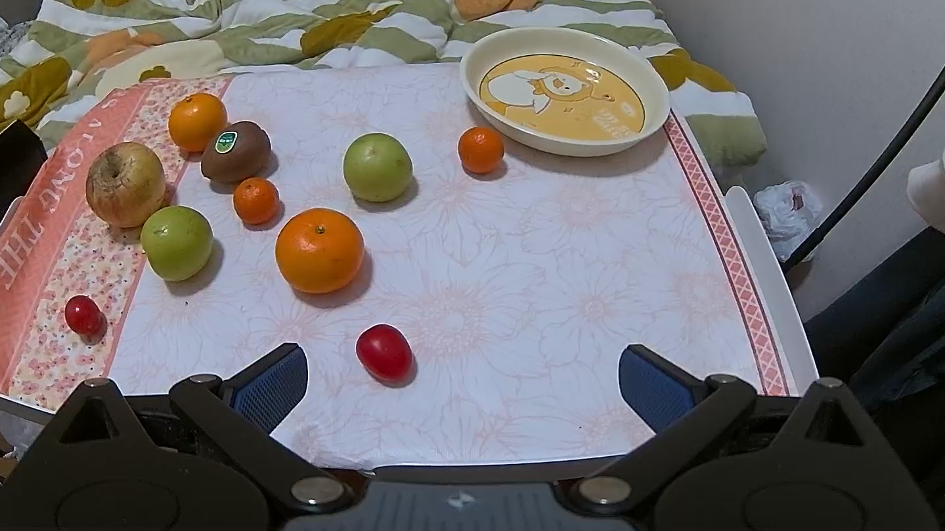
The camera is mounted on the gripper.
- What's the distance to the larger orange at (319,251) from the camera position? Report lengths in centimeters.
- 29.8 cm
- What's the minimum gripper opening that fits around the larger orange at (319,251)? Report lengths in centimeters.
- 5.9 cm
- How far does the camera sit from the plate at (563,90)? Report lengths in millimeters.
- 468 mm
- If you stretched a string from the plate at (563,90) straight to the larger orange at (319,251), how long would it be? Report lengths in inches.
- 11.8 in
